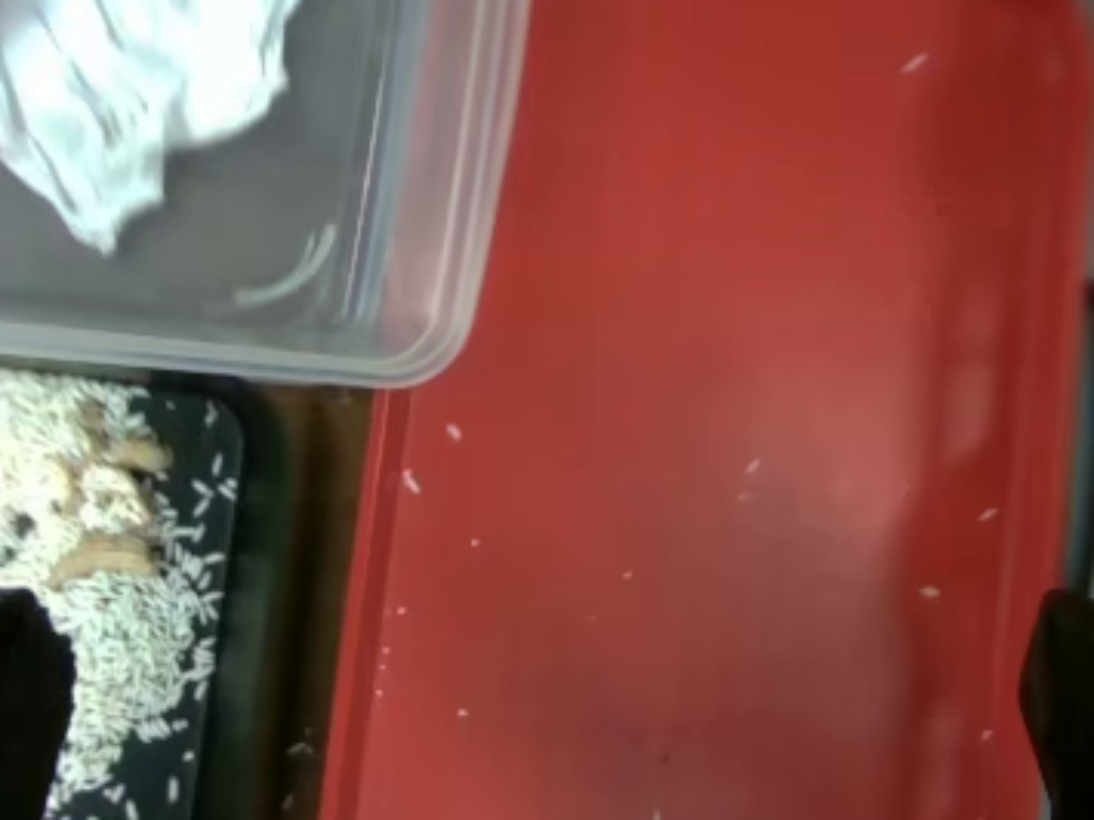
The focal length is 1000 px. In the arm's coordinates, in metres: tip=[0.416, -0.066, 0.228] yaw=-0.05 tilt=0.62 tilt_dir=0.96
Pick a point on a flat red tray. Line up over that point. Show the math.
Flat red tray: at (759, 411)
Where the gripper would land: (278, 433)
Gap right in the picture: about 0.179 m
Gap up in the picture: about 0.004 m
Picture right, in the arm's axes = (cos(yaw), sin(yaw)) = (cos(-0.05), sin(-0.05)) = (0.999, -0.050)
Picture up, in the arm's axes = (-sin(yaw), cos(yaw)) = (0.050, 0.999)
Move = gap right * picture right + gap up * picture up = 0.179 * (0.999, -0.050) + 0.004 * (0.050, 0.999) = (0.179, -0.005) m
New position = tip + move = (0.416, -0.066) + (0.179, -0.005) = (0.595, -0.071) m
Distance to move = sqrt(0.179^2 + (-0.005)^2) = 0.179 m
Lined up to begin with (within 0.02 m)? 0.179 >= 0.02, so no
